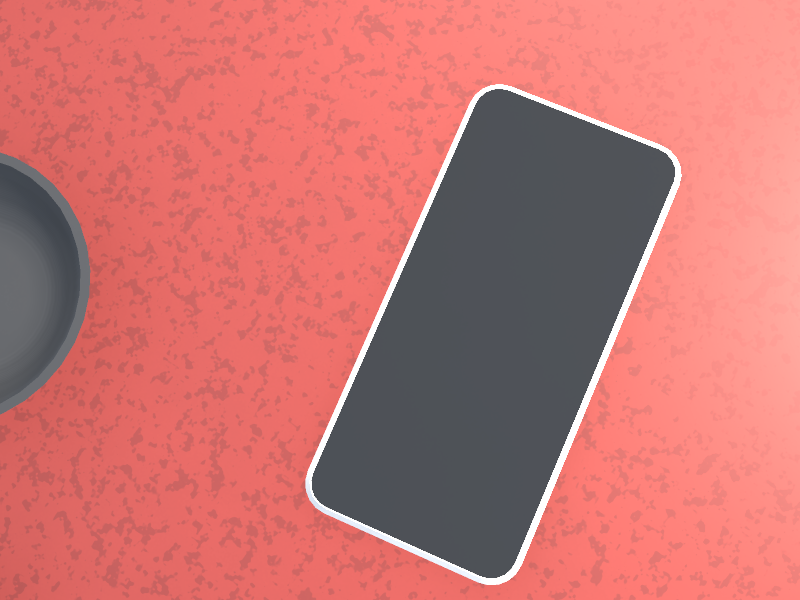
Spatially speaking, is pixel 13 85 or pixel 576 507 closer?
pixel 576 507

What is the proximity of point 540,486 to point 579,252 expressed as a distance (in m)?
0.072

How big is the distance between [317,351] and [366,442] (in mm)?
34

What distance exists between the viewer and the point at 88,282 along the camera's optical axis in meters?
0.374

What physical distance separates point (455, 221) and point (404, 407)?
5.9 cm

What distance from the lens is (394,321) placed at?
1.252 ft

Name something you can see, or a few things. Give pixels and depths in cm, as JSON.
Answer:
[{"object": "phone", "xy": [493, 333], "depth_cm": 37.9}]

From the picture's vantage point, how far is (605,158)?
38.5cm

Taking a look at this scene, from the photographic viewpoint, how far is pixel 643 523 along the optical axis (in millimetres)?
375

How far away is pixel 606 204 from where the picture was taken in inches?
15.06

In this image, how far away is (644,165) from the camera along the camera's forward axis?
1.258 ft

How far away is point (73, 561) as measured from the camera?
38.6 cm

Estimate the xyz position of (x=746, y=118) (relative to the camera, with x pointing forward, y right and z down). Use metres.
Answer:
(0.392, 0.109, -0.057)

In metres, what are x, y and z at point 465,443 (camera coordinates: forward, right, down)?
(0.374, 0.020, 0.043)

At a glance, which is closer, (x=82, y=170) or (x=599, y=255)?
(x=599, y=255)

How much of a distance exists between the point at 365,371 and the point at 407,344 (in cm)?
1.5

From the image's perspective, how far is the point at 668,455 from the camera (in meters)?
0.377

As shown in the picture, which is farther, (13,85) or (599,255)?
(13,85)
